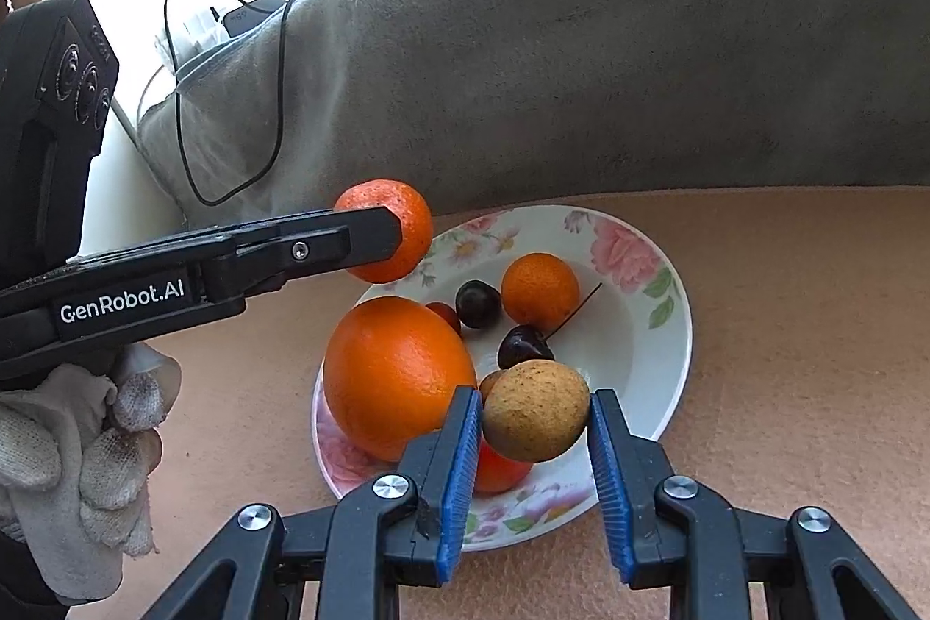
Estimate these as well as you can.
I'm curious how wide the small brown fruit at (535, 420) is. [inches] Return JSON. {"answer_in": 1.1}
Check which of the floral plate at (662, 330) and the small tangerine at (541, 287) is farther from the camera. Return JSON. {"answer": "small tangerine"}
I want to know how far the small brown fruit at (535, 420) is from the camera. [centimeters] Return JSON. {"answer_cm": 10.5}
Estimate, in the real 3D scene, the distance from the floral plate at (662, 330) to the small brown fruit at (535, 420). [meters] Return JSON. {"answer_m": 0.086}
